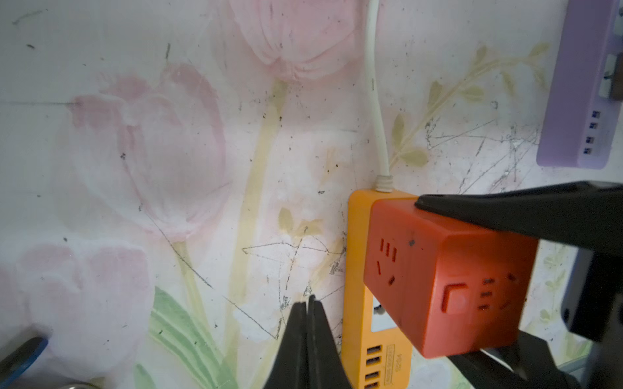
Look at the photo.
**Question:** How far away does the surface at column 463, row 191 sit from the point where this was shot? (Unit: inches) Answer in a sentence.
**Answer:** Its depth is about 8.5in.

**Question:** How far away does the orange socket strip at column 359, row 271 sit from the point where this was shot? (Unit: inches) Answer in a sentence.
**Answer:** Its depth is about 6.7in.

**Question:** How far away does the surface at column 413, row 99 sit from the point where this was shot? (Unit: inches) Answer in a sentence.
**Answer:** Its depth is about 7.2in.

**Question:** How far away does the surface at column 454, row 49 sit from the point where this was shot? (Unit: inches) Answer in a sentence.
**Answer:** Its depth is about 7.4in.

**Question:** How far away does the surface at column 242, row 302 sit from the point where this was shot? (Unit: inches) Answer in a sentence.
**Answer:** Its depth is about 6.6in.

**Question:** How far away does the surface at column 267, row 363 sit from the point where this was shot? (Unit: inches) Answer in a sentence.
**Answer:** Its depth is about 7.2in.

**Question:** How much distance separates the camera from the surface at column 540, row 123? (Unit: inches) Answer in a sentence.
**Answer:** The surface at column 540, row 123 sits about 9.1in away.

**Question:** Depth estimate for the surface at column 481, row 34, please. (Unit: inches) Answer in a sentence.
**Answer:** The camera is 7.6in from the surface at column 481, row 34.

